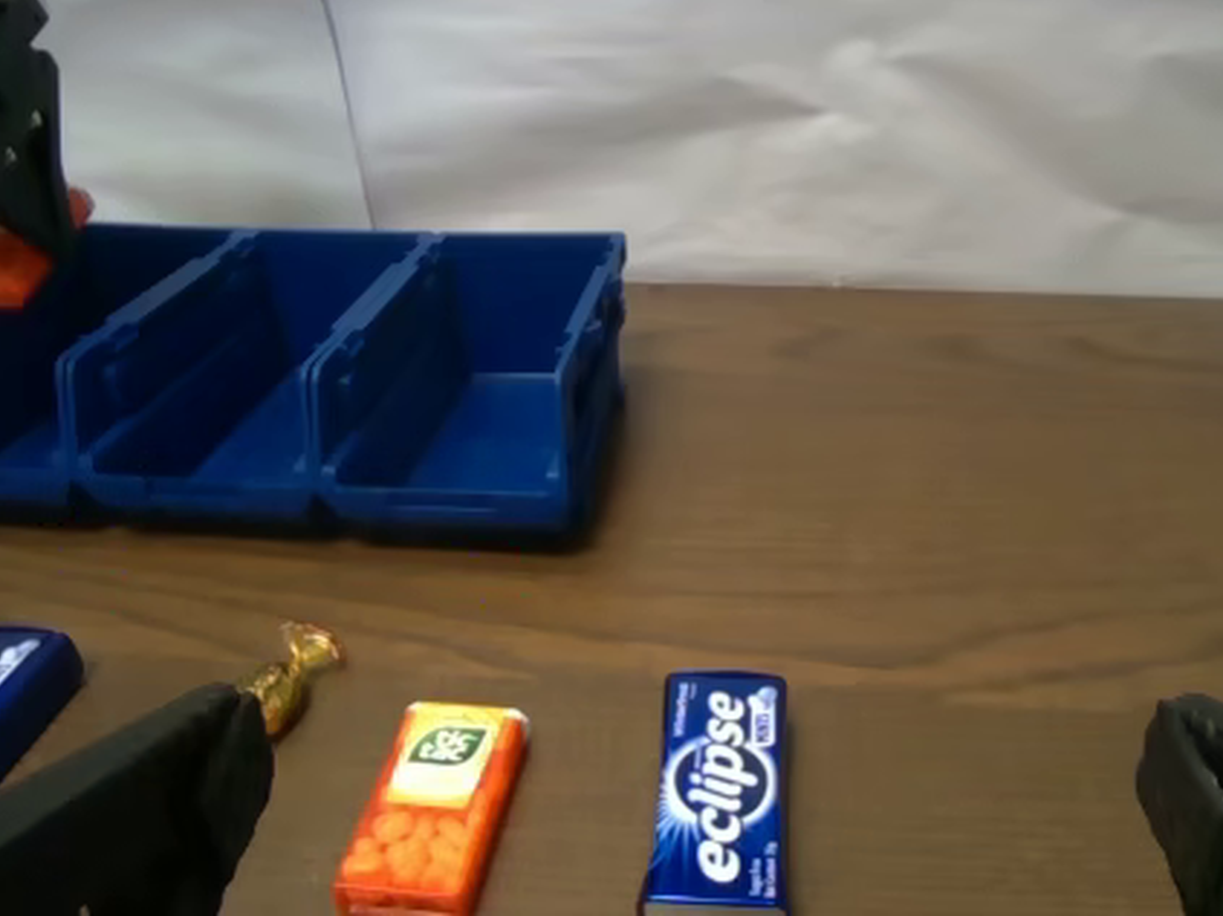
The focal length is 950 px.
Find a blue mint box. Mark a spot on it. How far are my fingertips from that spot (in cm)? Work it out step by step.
Where the fingertips would meet: pixel (714, 695), depth ≈ 9.9 cm
Blue mint box: pixel (721, 830), depth ≈ 25.1 cm
Ahead = object depth − fingertip depth = 25.1 − 9.9 = 15.2 cm
Right of the fingertips ≈ 0.2 cm
Down from the fingertips ≈ 8.3 cm
Distance = √(ahead² + right² + down²) = √(15.2² + 0.2² + 8.3²) = 17.3 cm
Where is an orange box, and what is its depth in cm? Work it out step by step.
Pixel: (417, 856)
Edge pixels: (372, 793), (499, 834)
Size in the image = √((499 − 372)² + (834 − 793)²) = 133 px
True size ≈ 3.9 cm
Depth = focal length × true size / size in the image = 950 × 3.9 / 133 = 27.9 cm
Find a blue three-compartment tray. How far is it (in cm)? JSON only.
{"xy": [258, 377], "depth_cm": 48.7}
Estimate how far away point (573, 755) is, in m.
0.301
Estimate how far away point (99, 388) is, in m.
0.378
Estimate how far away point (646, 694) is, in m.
0.322
